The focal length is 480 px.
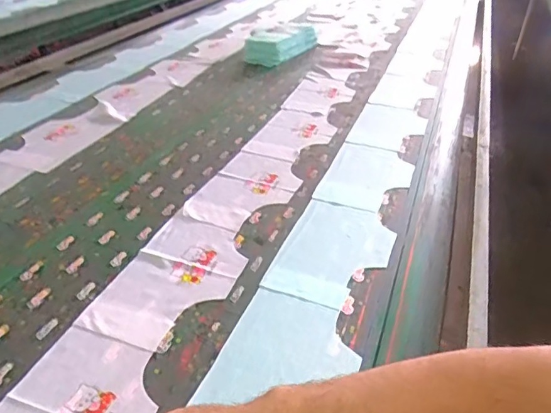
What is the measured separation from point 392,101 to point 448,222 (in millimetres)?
568

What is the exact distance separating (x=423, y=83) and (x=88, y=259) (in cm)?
114.5

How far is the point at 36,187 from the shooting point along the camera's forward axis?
92.9 cm

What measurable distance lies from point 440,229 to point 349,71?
0.88 meters

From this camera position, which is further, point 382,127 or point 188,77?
point 188,77

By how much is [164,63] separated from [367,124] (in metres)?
0.76

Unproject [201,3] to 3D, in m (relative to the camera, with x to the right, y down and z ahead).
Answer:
(-0.363, -1.003, 2.373)

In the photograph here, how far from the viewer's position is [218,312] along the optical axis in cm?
66.3

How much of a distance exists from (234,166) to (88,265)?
0.37m

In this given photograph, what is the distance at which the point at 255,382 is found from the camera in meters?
0.57

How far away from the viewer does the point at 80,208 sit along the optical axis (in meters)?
0.88

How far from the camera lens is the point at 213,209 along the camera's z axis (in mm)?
880

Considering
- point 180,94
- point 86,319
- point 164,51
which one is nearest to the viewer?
point 86,319

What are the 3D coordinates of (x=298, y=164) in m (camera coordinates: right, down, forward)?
(0.049, -0.092, 1.039)

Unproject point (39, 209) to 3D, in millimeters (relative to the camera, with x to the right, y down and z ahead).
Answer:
(-424, 6, 863)

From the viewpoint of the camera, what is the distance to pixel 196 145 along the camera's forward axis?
110.4cm

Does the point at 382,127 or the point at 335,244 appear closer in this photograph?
the point at 335,244

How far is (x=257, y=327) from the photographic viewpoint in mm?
639

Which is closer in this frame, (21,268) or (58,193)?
(21,268)

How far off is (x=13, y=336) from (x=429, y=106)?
1.16 metres

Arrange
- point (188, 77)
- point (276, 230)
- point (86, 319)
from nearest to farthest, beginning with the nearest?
point (86, 319), point (276, 230), point (188, 77)

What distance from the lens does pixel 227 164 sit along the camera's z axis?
3.309ft

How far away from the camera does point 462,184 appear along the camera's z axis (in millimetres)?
1032
